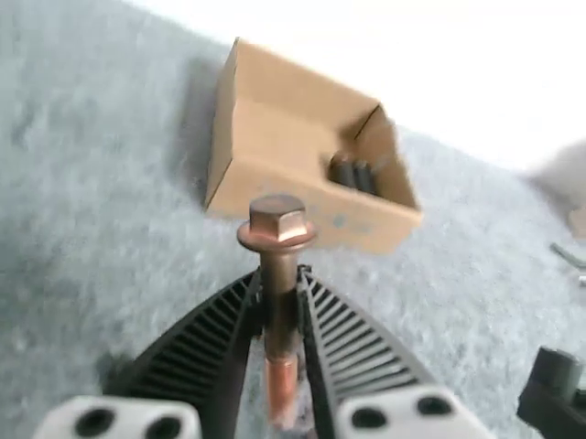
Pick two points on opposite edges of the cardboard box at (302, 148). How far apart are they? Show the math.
True span ~ 16.1 cm
Endpoints: (213, 122), (407, 180)
Span in pixels = sqrt((407 - 213)**2 + (180 - 122)**2) = 202 px
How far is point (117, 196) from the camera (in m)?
0.258
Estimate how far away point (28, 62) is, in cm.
29.3
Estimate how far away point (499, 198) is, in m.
0.499
